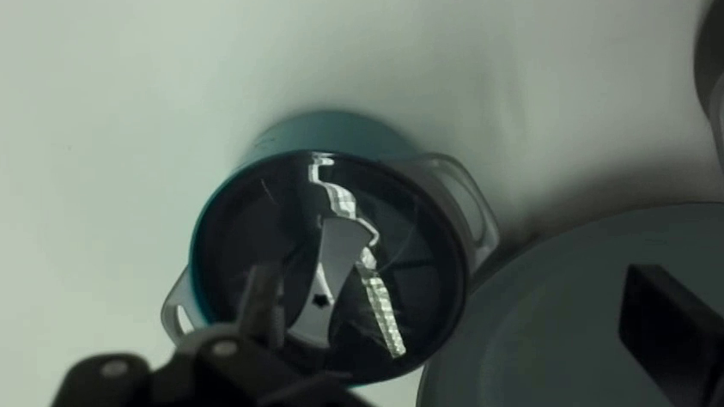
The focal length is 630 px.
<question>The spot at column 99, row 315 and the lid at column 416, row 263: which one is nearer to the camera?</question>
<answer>The lid at column 416, row 263</answer>
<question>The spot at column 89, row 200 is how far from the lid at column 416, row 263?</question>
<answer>20.0 cm</answer>
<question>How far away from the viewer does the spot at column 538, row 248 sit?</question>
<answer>31.4 cm</answer>
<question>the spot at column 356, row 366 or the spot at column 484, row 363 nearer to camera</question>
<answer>The spot at column 356, row 366</answer>
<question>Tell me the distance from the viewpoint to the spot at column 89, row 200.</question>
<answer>34.3 cm</answer>
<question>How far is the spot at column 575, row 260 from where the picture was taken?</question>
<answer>33.6 cm</answer>
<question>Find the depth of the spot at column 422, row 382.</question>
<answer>33.7 cm</answer>
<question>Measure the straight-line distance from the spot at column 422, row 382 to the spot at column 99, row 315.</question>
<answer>19.7 cm</answer>
